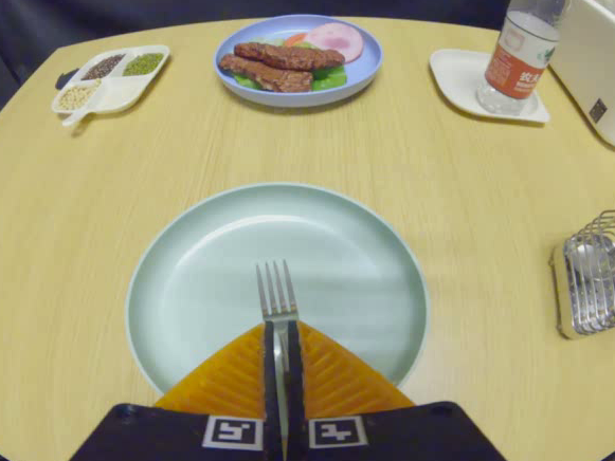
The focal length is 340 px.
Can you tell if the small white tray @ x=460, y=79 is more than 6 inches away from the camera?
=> yes
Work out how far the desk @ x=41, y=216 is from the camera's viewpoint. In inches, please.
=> About 10.9 inches.
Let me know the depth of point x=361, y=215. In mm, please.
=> Somewhere near 251 millimeters.
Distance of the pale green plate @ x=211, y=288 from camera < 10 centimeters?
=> no
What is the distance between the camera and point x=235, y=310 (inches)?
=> The depth is 9.2 inches.
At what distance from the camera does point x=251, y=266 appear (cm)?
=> It's about 25.1 centimeters away.
